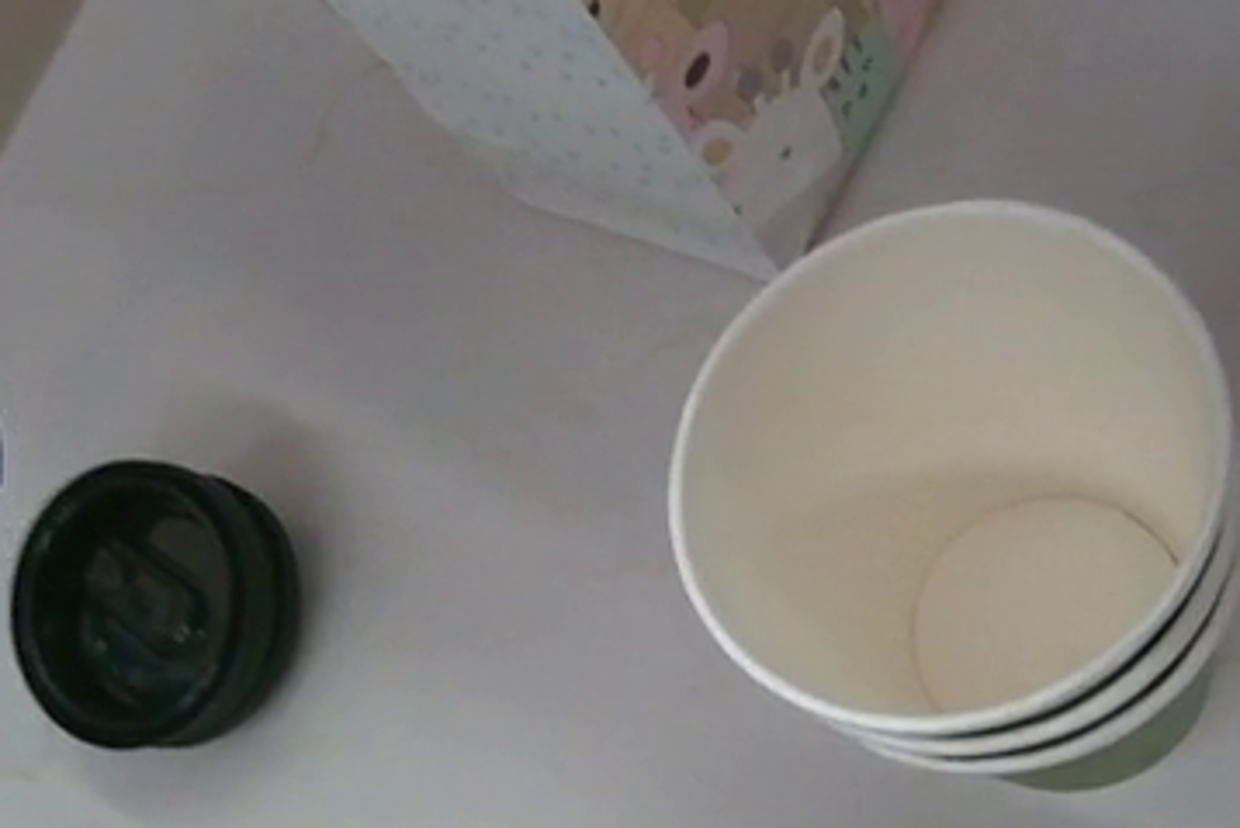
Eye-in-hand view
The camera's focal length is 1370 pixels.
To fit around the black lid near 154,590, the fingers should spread 0.091 m.
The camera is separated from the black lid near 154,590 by 0.436 m.
